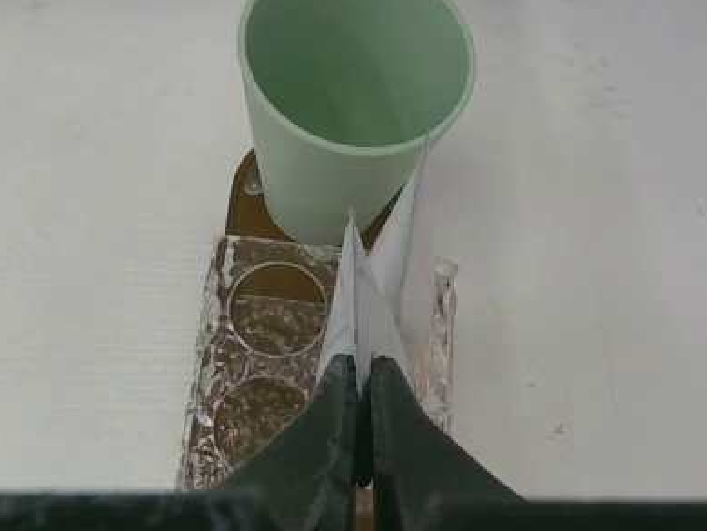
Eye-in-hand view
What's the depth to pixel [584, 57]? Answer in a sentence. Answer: That's 47.2 cm.
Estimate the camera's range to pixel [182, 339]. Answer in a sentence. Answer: That's 36.7 cm.
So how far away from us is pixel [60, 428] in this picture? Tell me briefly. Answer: 34.4 cm.
